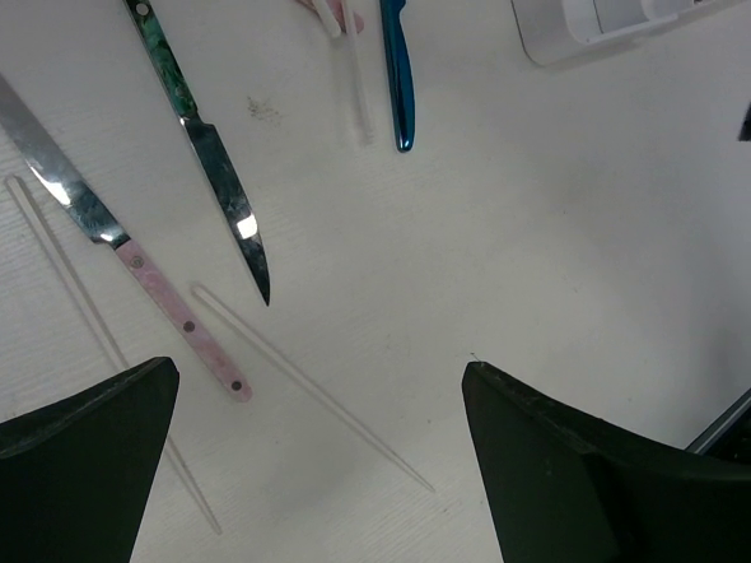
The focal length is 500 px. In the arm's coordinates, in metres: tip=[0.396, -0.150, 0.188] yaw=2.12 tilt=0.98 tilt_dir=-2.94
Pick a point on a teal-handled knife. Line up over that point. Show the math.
Teal-handled knife: pixel (204, 134)
Where the gripper would land: (204, 344)
Gap right in the image ≈ -0.003 m
Gap up in the image ≈ 0.124 m
Image right, in the arm's axes = (cos(yaw), sin(yaw)) = (cos(2.12), sin(2.12)) = (-0.522, 0.853)
Image up, in the arm's axes = (-sin(yaw), cos(yaw)) = (-0.853, -0.522)
Move = gap right × image right + gap up × image up = -0.003 × (-0.522, 0.853) + 0.124 × (-0.853, -0.522) = (-0.104, -0.067) m
Goal = tip + move = (0.396, -0.150) + (-0.104, -0.067) = (0.292, -0.217) m
Distance to move = √((-0.104)² + (-0.067)²) = 0.124 m
Already lined up (within 0.02 m)? 0.124 ≥ 0.02, so no
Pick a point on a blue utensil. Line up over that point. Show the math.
Blue utensil: pixel (399, 66)
Where the gripper would land: (204, 344)
Gap right in the image ≈ 0.127 m
Gap up in the image ≈ 0.190 m
Image right, in the arm's axes = (cos(yaw), sin(yaw)) = (cos(2.12), sin(2.12)) = (-0.522, 0.853)
Image up, in the arm's axes = (-sin(yaw), cos(yaw)) = (-0.853, -0.522)
Move = gap right × image right + gap up × image up = 0.127 × (-0.522, 0.853) + 0.190 × (-0.853, -0.522) = (-0.228, 0.009) m
Goal = tip + move = (0.396, -0.150) + (-0.228, 0.009) = (0.168, -0.141) m
Distance to move = √((-0.228)² + 0.009²) = 0.228 m
Already lined up (within 0.02 m)? 0.228 ≥ 0.02, so no
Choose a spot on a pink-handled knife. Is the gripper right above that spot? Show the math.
Pink-handled knife: pixel (47, 162)
Where the gripper would land: (204, 344)
Gap right in the image ≈ -0.083 m
Gap up in the image ≈ 0.096 m
Image right, in the arm's axes = (cos(yaw), sin(yaw)) = (cos(2.12), sin(2.12)) = (-0.522, 0.853)
Image up, in the arm's axes = (-sin(yaw), cos(yaw)) = (-0.853, -0.522)
Move = gap right × image right + gap up × image up = -0.083 × (-0.522, 0.853) + 0.096 × (-0.853, -0.522) = (-0.039, -0.121) m
Goal = tip + move = (0.396, -0.150) + (-0.039, -0.121) = (0.357, -0.271) m
Distance to move = √((-0.039)² + (-0.121)²) = 0.127 m
Lined up (within 0.02 m)? 0.127 ≥ 0.02, so no
